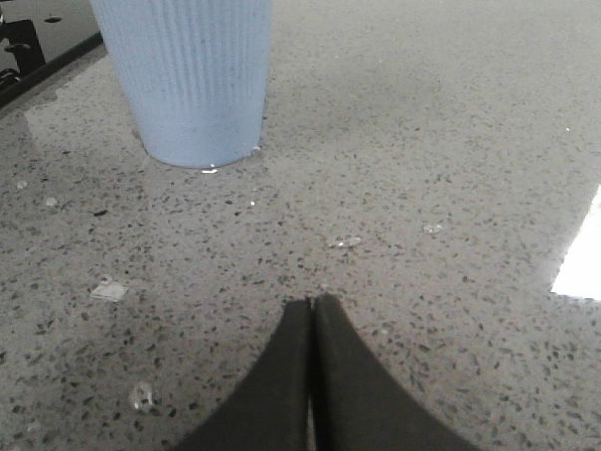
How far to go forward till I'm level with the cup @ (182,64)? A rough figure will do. 0.09 meters from the fingertips.
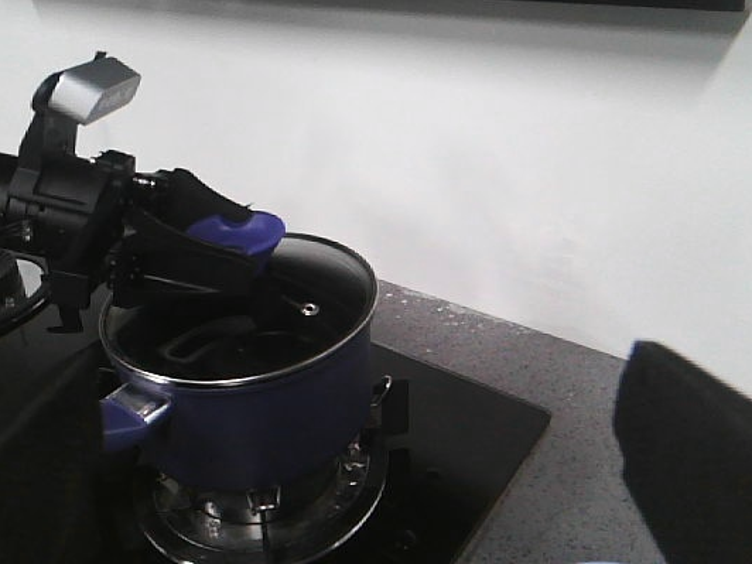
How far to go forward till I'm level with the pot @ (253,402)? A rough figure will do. 0.21 meters from the fingertips.
